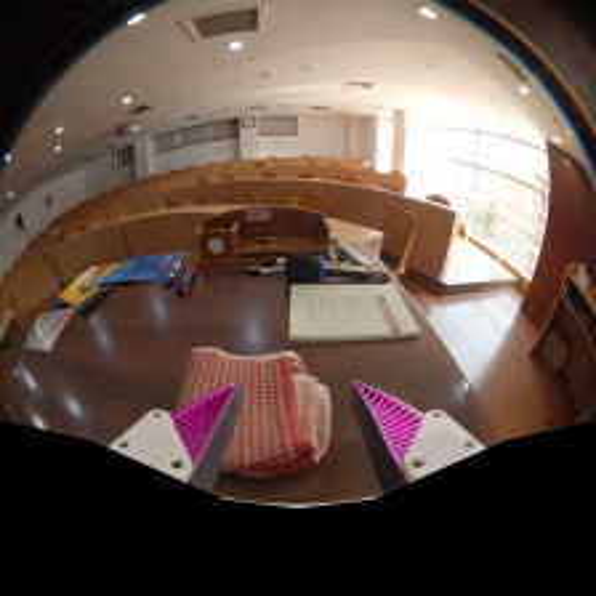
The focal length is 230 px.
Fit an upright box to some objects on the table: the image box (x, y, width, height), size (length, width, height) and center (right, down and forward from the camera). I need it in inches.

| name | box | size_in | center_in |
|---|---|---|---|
| red checkered cloth | [176, 349, 154, 127] | [7.8, 7.2, 3.1] | [-2.3, 5.3, 10.2] |

